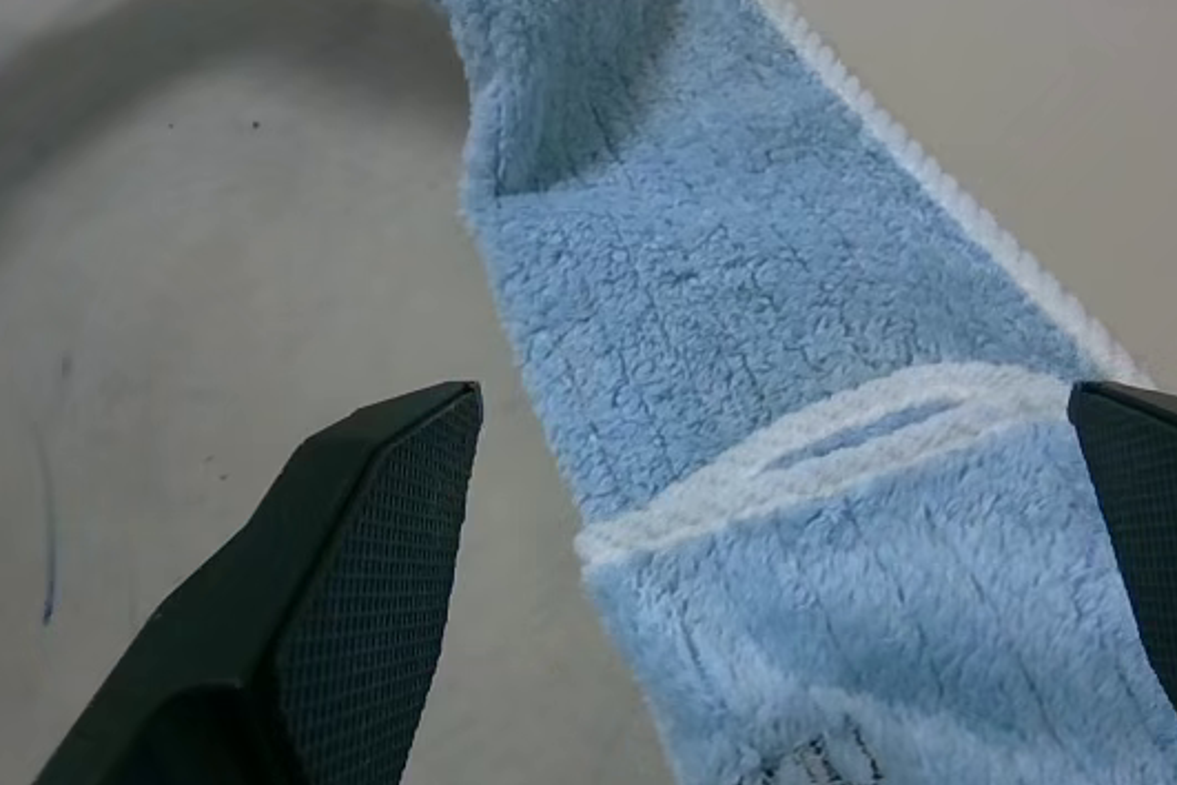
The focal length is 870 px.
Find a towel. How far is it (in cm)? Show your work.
Pixel: (796, 362)
Endpoints: (563, 471), (1072, 303)
Size in the image = sqrt((1072 - 563)^2 + (471 - 303)^2) = 536 px
True size ≈ 11.4 cm
Depth = focal length * true size / size in the image = 870 * 11.4 / 536 = 18.5 cm
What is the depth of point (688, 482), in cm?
16.5
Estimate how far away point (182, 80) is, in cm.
29.6
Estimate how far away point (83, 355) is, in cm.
22.1
